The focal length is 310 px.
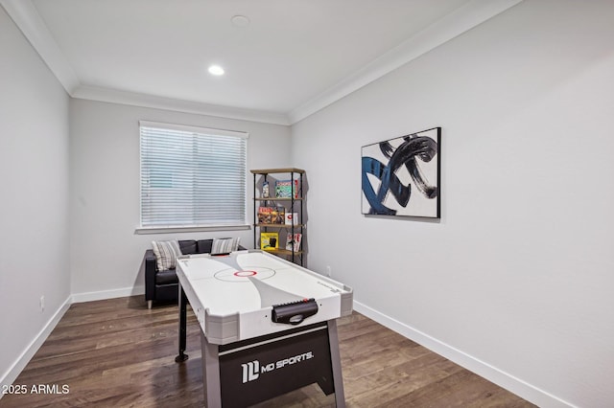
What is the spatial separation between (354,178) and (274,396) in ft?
7.91

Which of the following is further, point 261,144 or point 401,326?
point 261,144

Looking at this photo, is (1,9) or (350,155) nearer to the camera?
(1,9)

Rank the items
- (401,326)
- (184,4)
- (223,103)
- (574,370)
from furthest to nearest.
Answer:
(223,103) → (401,326) → (184,4) → (574,370)

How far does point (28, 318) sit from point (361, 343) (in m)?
2.70

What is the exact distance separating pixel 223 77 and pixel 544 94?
2.92m

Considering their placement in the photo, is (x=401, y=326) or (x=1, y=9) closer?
(x=1, y=9)

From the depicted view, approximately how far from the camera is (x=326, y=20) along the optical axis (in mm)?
2326

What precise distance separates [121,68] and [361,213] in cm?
294

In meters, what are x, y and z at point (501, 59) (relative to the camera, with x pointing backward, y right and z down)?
(-2.05, 1.31, -0.97)

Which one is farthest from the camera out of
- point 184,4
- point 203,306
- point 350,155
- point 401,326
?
point 350,155

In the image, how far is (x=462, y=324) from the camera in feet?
7.64

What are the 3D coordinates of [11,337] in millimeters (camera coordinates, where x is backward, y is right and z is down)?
(-2107, -2038, 924)

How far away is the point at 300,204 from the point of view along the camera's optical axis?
468cm

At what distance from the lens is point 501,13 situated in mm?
2037

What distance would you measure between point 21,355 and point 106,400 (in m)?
0.90

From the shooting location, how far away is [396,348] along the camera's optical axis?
2.62 m

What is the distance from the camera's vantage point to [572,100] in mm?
1721

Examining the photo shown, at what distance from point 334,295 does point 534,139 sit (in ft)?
5.11

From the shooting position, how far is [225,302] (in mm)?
1551

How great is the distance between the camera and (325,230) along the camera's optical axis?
4062 mm

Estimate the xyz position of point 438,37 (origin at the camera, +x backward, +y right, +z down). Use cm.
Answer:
(-244, 105, -133)

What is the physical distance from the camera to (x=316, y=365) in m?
1.69
